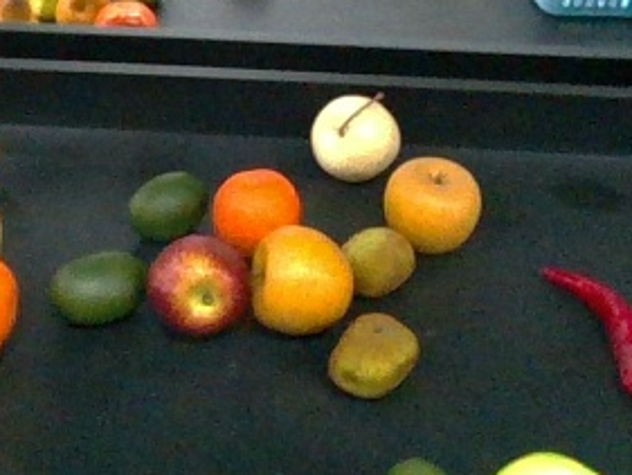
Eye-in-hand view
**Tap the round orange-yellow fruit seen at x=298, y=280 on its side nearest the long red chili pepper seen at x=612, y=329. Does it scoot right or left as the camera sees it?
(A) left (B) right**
(A)

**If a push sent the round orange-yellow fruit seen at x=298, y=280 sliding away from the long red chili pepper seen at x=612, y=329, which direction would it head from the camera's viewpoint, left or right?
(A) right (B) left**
(B)

